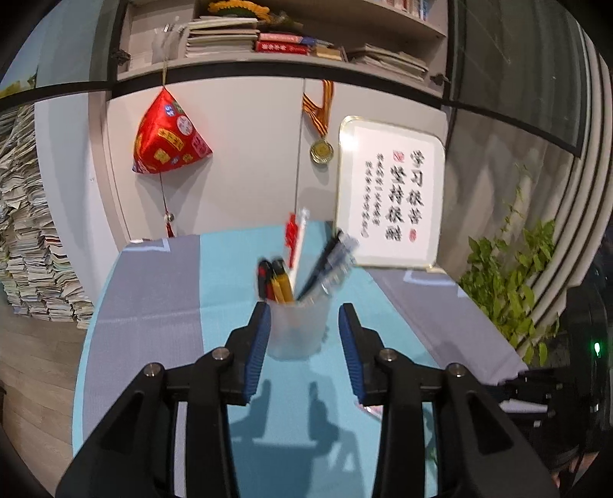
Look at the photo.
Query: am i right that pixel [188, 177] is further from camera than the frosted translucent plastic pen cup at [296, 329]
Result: Yep
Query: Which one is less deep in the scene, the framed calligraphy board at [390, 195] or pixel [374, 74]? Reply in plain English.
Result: Looking at the framed calligraphy board at [390, 195] and pixel [374, 74], the camera sits closer to the framed calligraphy board at [390, 195].
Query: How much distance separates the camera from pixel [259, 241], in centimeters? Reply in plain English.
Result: Looking through the camera, pixel [259, 241] is about 40.7cm away.
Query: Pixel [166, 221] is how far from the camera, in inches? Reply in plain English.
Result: The estimated depth of pixel [166, 221] from the camera is 18.2in.
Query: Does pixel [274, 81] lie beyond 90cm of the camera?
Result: Nope
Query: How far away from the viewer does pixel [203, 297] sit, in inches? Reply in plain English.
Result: From the lens, pixel [203, 297] is about 11.3in away.
